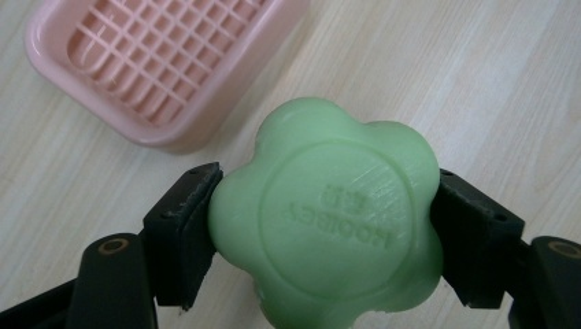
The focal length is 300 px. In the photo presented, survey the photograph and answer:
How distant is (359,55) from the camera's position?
0.162m

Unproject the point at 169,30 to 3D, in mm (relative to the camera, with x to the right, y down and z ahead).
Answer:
(-60, -67, 147)

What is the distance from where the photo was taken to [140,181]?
0.159 meters

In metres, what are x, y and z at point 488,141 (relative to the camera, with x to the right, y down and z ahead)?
(0.109, -0.013, 0.162)

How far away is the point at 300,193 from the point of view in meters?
0.073

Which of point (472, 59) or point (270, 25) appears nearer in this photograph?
point (270, 25)

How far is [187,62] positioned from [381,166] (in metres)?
0.115

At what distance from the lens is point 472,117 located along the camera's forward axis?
6.38 inches

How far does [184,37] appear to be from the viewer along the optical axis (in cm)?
14.7

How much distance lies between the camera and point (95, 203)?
15.9 centimetres

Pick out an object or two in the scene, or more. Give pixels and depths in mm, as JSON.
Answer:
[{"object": "pink soap dish", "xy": [154, 65], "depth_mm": 145}, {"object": "green flower-shaped soap", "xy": [326, 220], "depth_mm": 73}]

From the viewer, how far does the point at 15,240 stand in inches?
6.21

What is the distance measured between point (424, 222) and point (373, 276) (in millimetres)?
19

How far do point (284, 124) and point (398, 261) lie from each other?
45 mm

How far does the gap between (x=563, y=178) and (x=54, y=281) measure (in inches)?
11.12

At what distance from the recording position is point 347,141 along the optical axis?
0.073 metres

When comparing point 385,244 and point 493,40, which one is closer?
point 385,244

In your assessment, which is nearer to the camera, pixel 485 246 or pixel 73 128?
pixel 485 246
